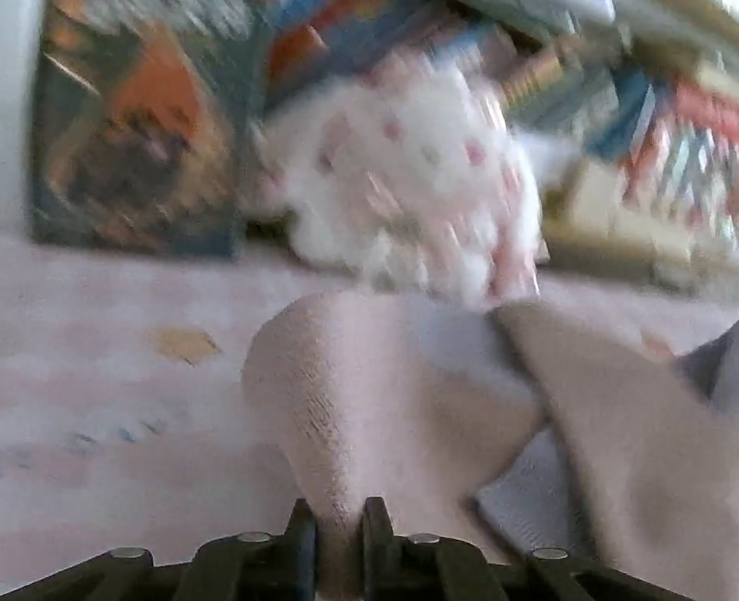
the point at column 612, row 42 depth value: 25.6 in
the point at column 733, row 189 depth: 24.6 in
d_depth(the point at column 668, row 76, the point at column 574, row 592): 21.2 in
